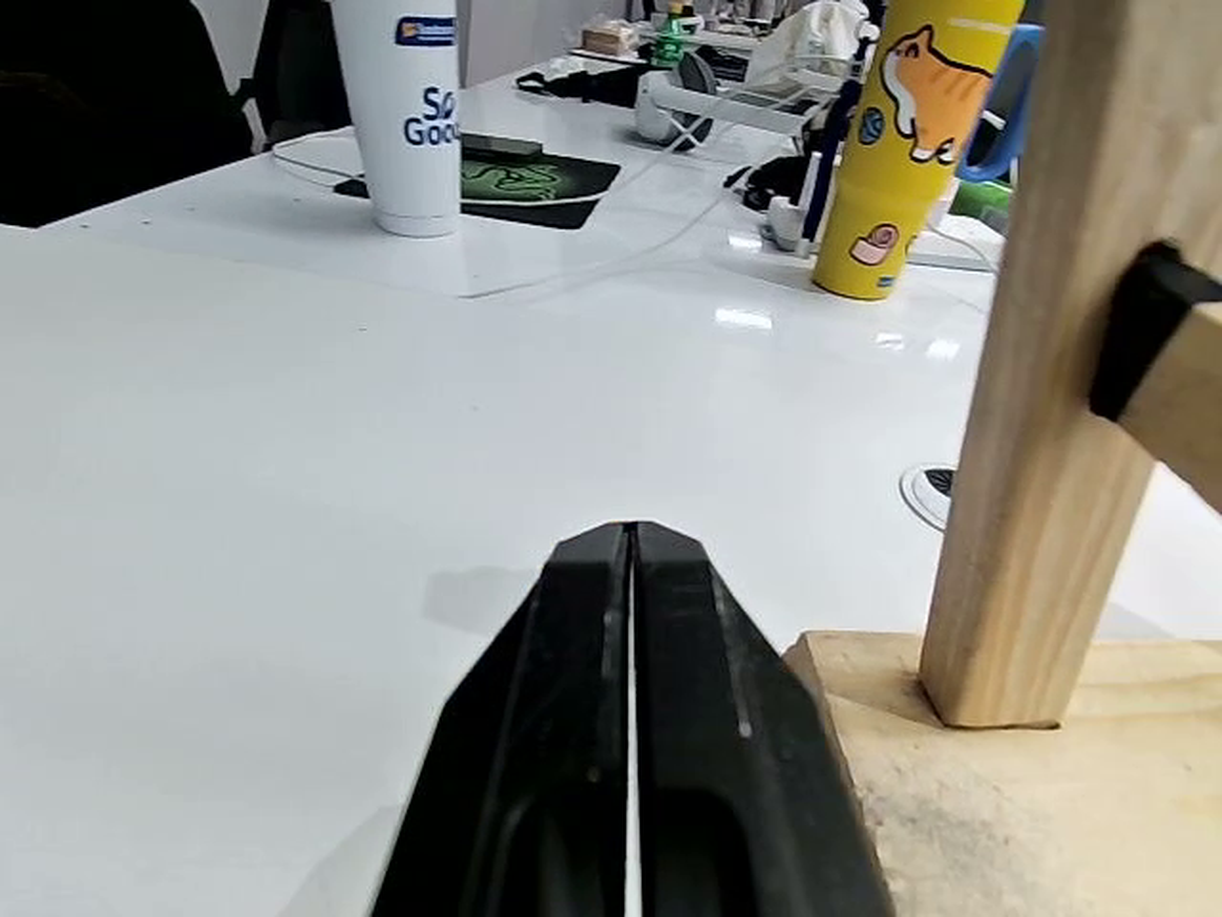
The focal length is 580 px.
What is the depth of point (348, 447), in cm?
25.9
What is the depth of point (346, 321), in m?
0.349
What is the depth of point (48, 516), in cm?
21.2
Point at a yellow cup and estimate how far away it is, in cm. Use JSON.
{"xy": [940, 52], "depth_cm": 36.5}
